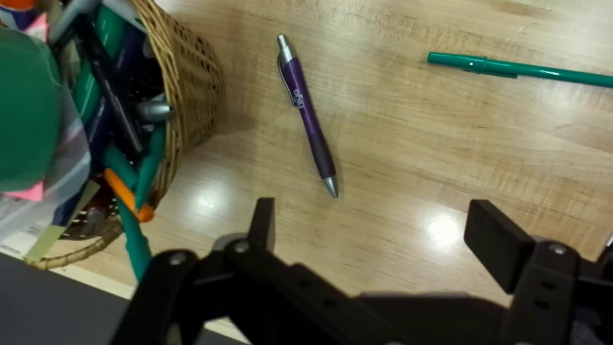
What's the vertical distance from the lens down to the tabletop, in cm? It's 28.9 cm up.
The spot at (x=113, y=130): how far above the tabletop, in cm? It's 11.8 cm up.
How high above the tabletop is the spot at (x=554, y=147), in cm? Its height is 0.0 cm.
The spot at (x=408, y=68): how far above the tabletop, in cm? Its height is 0.0 cm.
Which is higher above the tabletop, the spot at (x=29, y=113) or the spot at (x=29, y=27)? The spot at (x=29, y=113) is higher.
